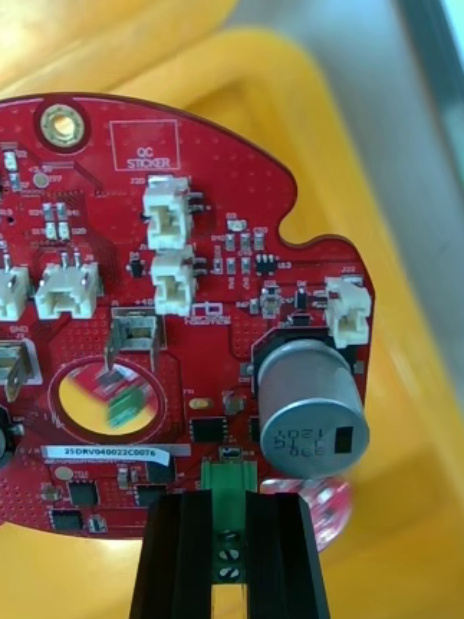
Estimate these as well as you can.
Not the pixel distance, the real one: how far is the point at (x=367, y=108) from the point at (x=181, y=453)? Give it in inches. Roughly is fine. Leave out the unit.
7
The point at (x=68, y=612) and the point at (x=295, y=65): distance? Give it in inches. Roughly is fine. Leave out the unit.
13
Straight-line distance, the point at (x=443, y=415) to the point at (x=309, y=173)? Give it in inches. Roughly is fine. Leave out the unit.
4
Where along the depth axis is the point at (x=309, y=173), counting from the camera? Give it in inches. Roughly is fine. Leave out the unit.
7
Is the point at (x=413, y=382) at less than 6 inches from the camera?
no
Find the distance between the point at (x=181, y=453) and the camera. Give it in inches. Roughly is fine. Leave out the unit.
5
